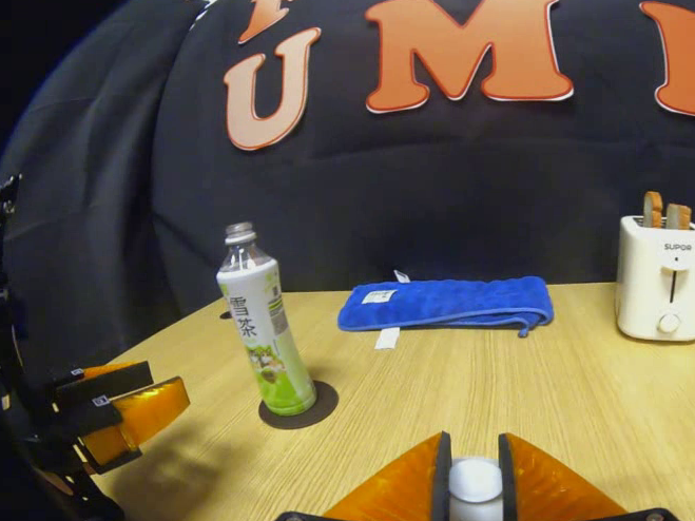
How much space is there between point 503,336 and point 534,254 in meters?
0.247

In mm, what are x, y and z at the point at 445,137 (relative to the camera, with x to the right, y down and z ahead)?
(169, -270, 591)

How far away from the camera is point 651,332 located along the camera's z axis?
0.978 ft

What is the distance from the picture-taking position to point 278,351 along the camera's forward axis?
0.320 metres

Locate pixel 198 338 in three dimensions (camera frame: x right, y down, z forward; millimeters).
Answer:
(-335, 170, 665)

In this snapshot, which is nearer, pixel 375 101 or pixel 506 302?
pixel 506 302

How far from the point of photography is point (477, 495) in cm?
9.2

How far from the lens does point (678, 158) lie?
0.395 m

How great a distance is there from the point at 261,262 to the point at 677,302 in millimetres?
488

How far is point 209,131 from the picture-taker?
0.837 meters

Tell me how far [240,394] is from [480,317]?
379 mm

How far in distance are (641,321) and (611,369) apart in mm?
103

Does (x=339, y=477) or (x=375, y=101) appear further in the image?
(x=375, y=101)

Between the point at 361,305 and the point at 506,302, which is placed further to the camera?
the point at 361,305

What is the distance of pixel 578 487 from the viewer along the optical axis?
0.069 metres

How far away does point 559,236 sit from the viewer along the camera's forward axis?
0.555 m

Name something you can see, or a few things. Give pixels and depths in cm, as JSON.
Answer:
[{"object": "small white ceramic teacup lid", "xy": [475, 508], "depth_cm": 8.8}, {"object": "bottle", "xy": [265, 324], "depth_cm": 31.0}]

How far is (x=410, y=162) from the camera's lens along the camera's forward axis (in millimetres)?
634
